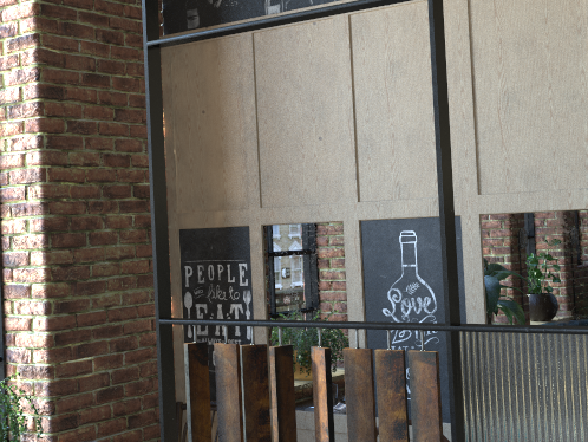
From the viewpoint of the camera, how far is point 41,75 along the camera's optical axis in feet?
13.2

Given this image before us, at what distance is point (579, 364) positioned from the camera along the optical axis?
6.55 feet

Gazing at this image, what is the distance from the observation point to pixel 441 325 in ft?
6.88

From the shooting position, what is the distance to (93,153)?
4.25 meters

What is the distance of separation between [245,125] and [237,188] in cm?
27

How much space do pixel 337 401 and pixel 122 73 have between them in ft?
5.38

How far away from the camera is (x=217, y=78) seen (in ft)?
14.8

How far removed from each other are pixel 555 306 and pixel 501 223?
343 millimetres

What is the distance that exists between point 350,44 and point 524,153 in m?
0.82

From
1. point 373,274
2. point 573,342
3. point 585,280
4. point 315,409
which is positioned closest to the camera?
point 573,342

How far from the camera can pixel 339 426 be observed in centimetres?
423

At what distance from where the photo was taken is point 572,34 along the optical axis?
12.3ft

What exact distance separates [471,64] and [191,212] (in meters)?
1.39

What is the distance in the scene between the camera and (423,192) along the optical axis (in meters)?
4.04

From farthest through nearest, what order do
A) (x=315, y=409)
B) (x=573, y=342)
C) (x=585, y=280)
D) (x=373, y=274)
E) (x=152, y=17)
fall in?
(x=373, y=274)
(x=585, y=280)
(x=152, y=17)
(x=315, y=409)
(x=573, y=342)

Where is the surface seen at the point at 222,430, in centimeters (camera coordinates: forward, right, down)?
(239, -16, 48)

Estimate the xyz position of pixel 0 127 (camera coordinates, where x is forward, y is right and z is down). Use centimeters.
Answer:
(410, -119, -38)

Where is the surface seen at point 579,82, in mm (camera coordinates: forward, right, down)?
(3734, 966, -479)

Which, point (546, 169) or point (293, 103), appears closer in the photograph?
point (546, 169)

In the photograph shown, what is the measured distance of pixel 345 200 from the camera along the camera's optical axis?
420 centimetres

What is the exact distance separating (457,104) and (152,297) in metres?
1.55

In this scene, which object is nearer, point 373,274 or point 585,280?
point 585,280

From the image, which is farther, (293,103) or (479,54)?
(293,103)
